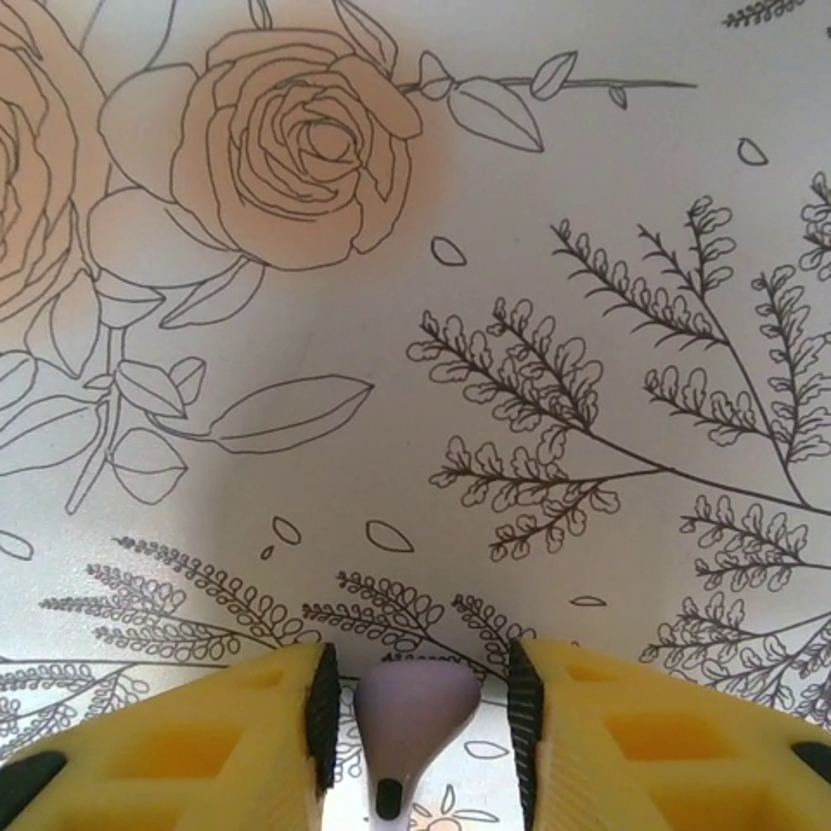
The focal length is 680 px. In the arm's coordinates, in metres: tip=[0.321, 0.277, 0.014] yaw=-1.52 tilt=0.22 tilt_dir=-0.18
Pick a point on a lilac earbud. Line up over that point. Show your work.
Lilac earbud: pixel (414, 705)
Where the gripper would land: (425, 672)
Gap right in the image ≈ -0.002 m
Gap up in the image ≈ -0.003 m
Image right, in the arm's axes = (cos(yaw), sin(yaw)) = (cos(-1.52), sin(-1.52)) = (0.051, -0.999)
Image up, in the arm's axes = (-sin(yaw), cos(yaw)) = (0.999, 0.051)
Move = gap right · image right + gap up · image up = -0.002 · (0.051, -0.999) + (-0.003) · (0.999, 0.051) = (-0.003, 0.002) m
Target = tip + move = (0.321, 0.277) + (-0.003, 0.002) = (0.318, 0.279) m
Length of the move = √((-0.003)² + 0.002²) = 0.004 m
Lined up before the move (within 0.02 m)? 0.004 < 0.02, so yes
